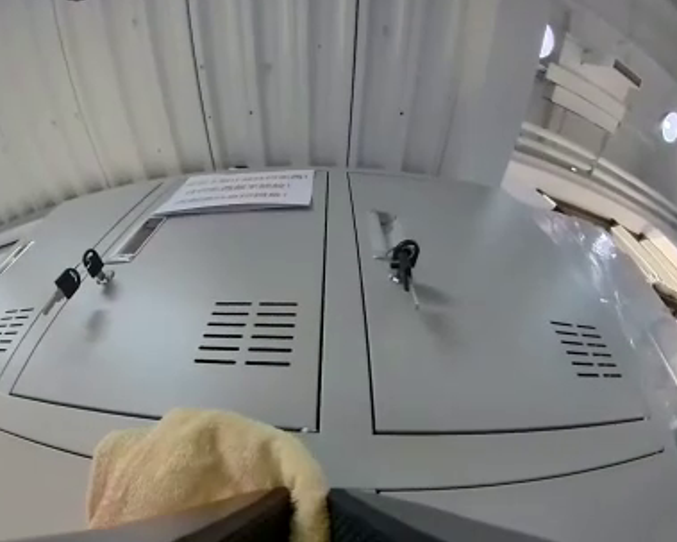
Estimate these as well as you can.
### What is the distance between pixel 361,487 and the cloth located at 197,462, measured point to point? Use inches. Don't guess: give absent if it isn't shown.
3.1

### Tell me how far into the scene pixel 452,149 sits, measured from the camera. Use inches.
54.8

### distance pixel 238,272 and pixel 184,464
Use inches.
6.7

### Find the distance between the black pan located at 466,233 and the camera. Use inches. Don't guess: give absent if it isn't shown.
absent

